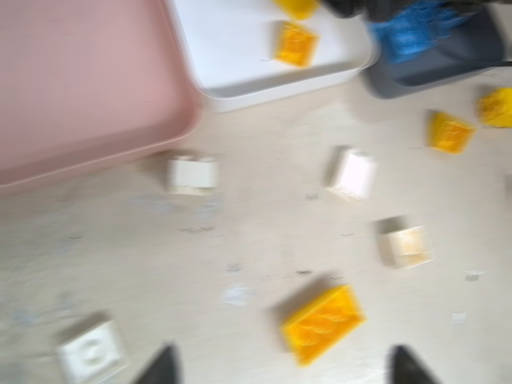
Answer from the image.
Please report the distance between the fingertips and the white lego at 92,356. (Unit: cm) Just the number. 19.6
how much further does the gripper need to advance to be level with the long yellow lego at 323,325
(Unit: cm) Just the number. 12.8
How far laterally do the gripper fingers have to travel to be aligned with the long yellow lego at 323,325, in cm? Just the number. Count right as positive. 3.5
